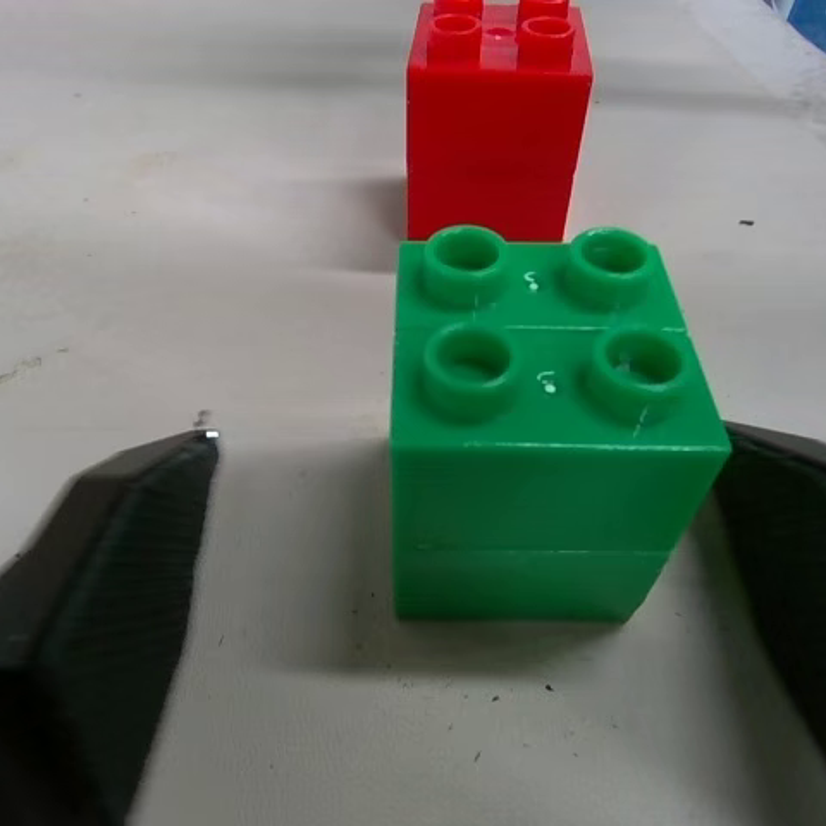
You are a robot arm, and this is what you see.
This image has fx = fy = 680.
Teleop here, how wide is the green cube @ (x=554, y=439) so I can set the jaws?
roughly 33 mm

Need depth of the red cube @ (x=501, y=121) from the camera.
roughly 118 mm

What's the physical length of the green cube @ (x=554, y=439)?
roughly 48 mm

